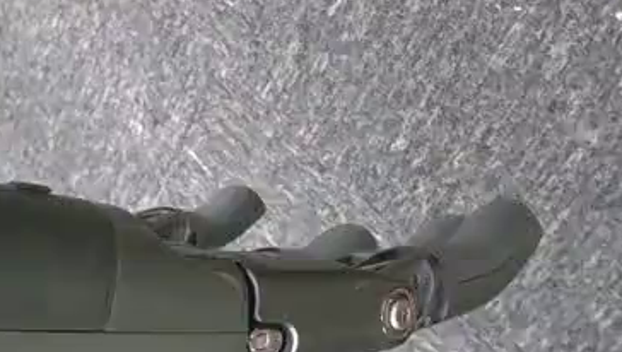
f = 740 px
[request] What's the camera depth reading for pixel x=414, y=81, in inches? A rough figure will do. Don't use digits.
[reply] thirty inches
[request] Depth check: is pixel x=38, y=115 in front of pixel x=479, y=139 from the camera's point of view? Answer yes or no.
[reply] no
[request] Compute the depth of pixel x=407, y=28 in camera coordinates. Use inches. A rough figure will do. Don't use digits.
[reply] twenty-nine inches
